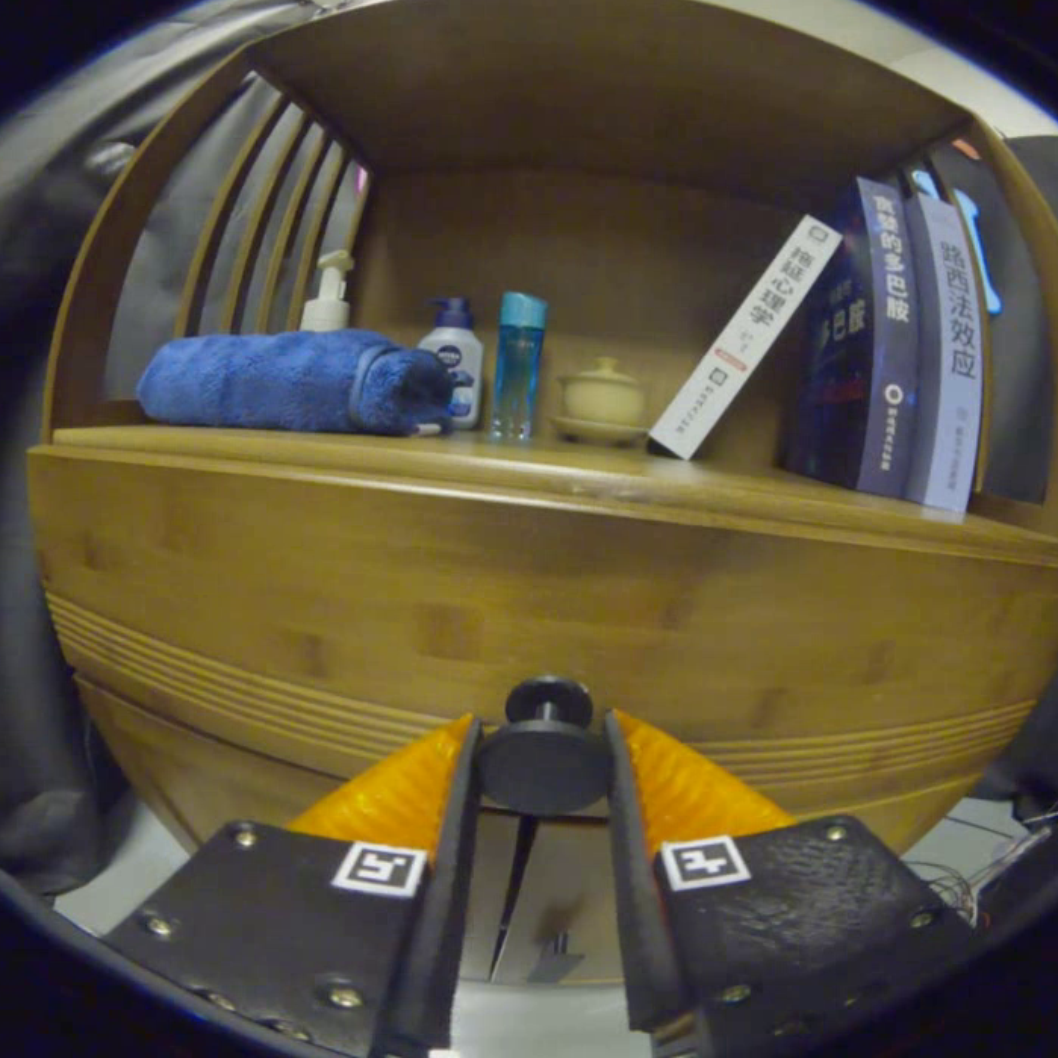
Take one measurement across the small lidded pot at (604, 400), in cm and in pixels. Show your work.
Physical span ≈ 6.9 cm
Opposite edges: (561, 397), (645, 404)
Span in the image = √((645 − 561)² + (404 − 397)²) = 84 px
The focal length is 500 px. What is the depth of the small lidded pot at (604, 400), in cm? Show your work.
Distance from the camera = focal length × physical span / span in the image = 500 × 6.9 / 84 = 41.1 cm
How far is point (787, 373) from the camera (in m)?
0.447
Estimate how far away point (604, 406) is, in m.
0.383
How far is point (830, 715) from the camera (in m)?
0.148
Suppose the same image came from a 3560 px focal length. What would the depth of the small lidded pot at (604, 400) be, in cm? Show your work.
Distance from the camera = focal length × physical span / span in the image = 3560 × 6.9 / 84 = 292.4 cm
